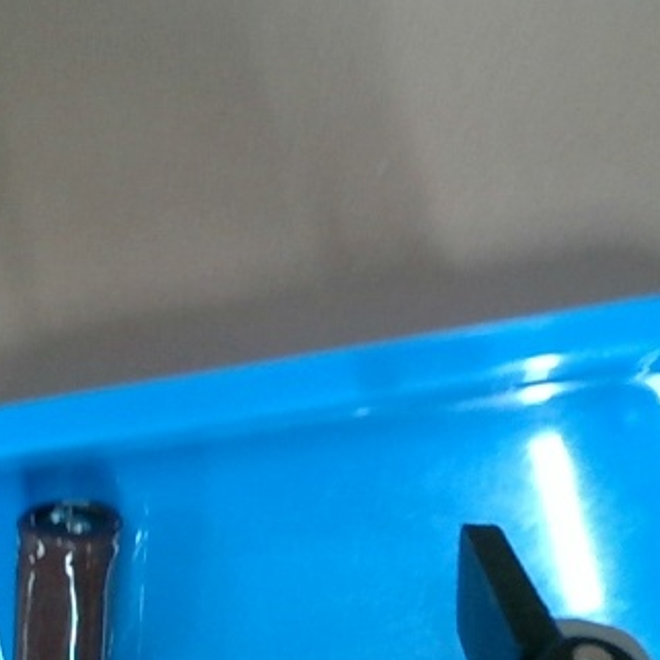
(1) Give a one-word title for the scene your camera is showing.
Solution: Tray
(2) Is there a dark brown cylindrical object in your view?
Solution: Yes, at the lower left.
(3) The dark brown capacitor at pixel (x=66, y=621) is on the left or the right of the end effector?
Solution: left
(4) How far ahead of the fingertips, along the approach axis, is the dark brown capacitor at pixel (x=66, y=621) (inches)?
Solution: 2.0
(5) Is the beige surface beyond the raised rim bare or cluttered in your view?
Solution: The part of the surface that I can see is bare.
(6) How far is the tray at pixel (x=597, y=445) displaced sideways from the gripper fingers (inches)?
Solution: 4.0 right
